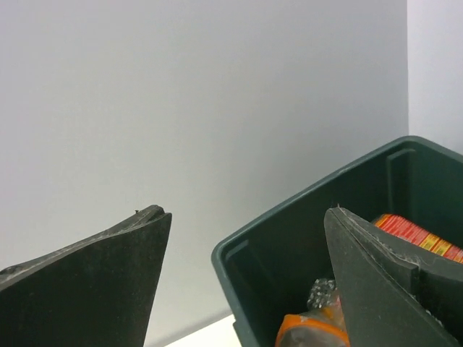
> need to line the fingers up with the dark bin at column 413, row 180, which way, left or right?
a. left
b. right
b
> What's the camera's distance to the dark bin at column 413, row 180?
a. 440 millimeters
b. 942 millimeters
a
